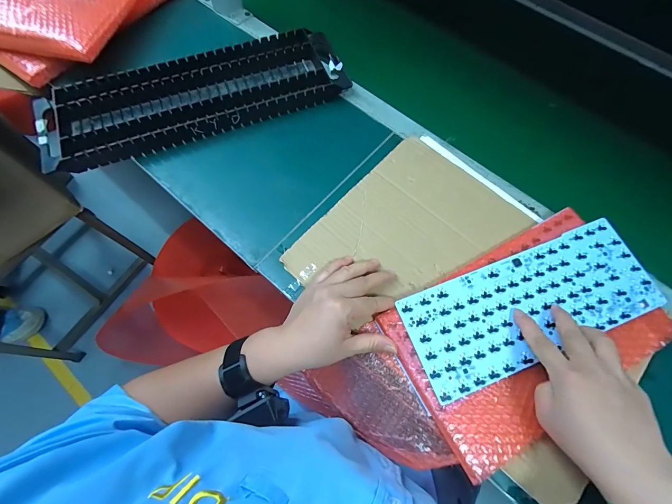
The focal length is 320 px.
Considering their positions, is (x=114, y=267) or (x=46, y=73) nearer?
(x=46, y=73)

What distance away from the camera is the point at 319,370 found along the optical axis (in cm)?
39.2

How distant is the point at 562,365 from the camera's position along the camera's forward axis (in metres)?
0.304

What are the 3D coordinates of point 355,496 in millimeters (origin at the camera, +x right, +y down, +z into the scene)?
(14, 177, 230)

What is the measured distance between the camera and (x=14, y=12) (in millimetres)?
495

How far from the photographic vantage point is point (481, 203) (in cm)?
45.7

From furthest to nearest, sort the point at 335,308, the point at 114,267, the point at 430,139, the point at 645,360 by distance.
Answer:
the point at 114,267
the point at 430,139
the point at 645,360
the point at 335,308

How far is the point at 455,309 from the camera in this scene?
374 mm

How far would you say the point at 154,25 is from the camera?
573 millimetres

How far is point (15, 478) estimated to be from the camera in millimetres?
177

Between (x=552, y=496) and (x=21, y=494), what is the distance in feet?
1.440

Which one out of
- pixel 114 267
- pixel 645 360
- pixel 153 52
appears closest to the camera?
pixel 645 360

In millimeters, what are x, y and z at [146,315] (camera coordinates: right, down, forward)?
(-541, 181, 903)

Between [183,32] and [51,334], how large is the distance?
1177 millimetres

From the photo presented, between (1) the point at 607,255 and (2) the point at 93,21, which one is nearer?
(1) the point at 607,255

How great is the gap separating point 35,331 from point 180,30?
1.140 meters

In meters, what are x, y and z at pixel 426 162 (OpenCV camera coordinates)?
(0.135, -0.133, 0.472)

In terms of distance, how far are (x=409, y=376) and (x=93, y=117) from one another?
59.6 cm

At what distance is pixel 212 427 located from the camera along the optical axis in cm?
27.4

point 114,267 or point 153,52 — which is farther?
point 114,267

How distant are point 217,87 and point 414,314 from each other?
1.543ft

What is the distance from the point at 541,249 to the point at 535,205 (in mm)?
86

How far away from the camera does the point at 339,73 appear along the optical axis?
0.528m
